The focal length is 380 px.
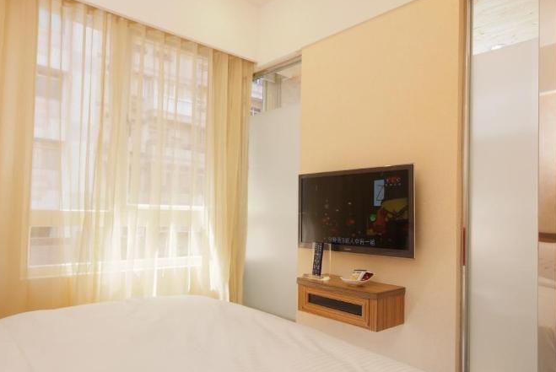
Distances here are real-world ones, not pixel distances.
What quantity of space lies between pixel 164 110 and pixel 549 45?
2.51 metres

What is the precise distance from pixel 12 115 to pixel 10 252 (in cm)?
89

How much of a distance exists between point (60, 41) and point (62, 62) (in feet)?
0.49

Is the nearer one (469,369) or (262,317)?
(262,317)

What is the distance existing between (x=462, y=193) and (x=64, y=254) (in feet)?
8.48

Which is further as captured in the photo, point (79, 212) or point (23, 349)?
point (79, 212)

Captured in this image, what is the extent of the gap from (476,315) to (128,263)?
2.33 meters

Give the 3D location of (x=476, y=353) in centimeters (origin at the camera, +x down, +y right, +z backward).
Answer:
(92, 108, -214)

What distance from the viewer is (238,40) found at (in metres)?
3.54

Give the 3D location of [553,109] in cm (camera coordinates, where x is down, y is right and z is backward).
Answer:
(-35, 127, -191)

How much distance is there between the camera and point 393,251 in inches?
91.7

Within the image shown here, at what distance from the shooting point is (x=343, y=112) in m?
2.85

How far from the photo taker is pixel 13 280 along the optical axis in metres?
2.30

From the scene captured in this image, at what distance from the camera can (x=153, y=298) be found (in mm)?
1968

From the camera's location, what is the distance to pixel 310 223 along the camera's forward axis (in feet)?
9.31

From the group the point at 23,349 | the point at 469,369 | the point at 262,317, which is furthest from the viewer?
the point at 469,369

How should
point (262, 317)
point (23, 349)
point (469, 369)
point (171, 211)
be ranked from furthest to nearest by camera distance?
point (171, 211) > point (469, 369) > point (262, 317) > point (23, 349)

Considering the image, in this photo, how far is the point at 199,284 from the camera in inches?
128

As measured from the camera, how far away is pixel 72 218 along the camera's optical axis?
2.59m

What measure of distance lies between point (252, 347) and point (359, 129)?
1.82m

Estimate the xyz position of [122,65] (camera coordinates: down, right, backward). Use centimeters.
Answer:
(-92, -120, -288)

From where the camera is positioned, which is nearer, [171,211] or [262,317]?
[262,317]

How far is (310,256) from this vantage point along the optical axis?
298 cm
